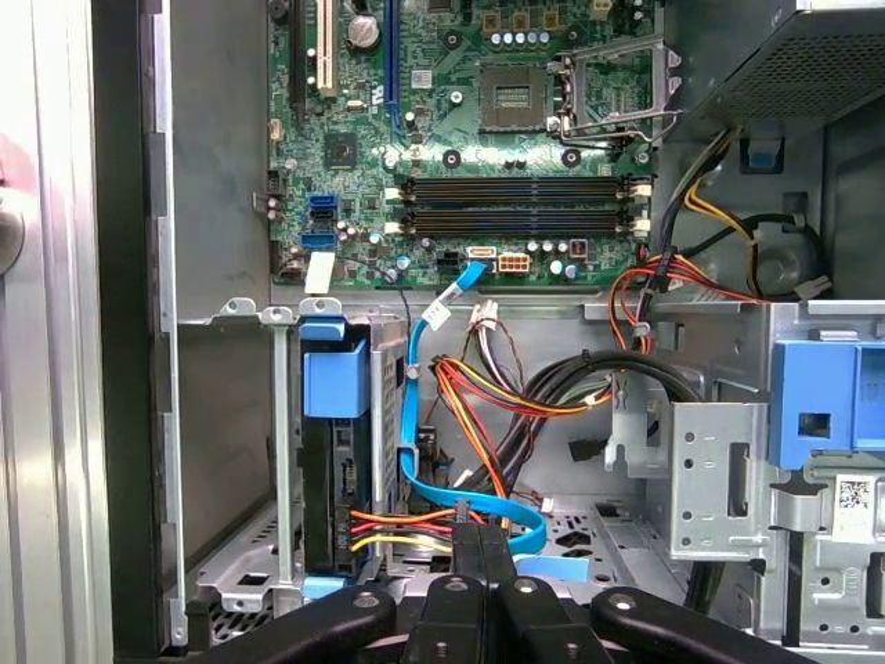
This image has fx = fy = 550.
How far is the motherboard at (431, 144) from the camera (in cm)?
35.0
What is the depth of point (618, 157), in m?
0.339
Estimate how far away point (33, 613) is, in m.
0.407
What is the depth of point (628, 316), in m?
0.328
